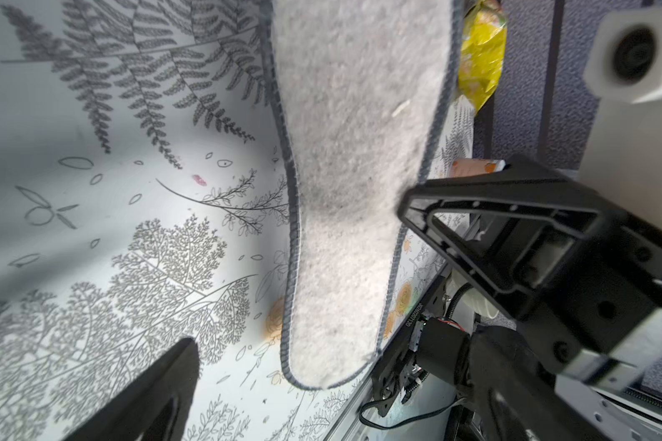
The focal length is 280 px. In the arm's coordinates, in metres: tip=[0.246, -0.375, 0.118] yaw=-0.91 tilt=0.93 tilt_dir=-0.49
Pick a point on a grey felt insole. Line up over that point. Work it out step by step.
Grey felt insole: pixel (361, 29)
Where the gripper would land: (203, 276)
Error right in the picture: about 0.019 m
Error up in the picture: about 0.101 m
Picture right, in the arm's axes = (cos(yaw), sin(yaw)) = (cos(-0.91), sin(-0.91)) = (0.614, -0.790)
Picture up, in the arm's axes = (-sin(yaw), cos(yaw)) = (0.790, 0.614)
Move = error right * picture right + error up * picture up = 0.019 * (0.614, -0.790) + 0.101 * (0.790, 0.614) = (0.091, 0.047) m
New position = tip + move = (0.246, -0.375) + (0.091, 0.047) = (0.337, -0.328) m
Distance to move = sqrt(0.091^2 + 0.047^2) = 0.102 m
Lined up before moving (within 0.02 m)? 0.102 >= 0.02, so no
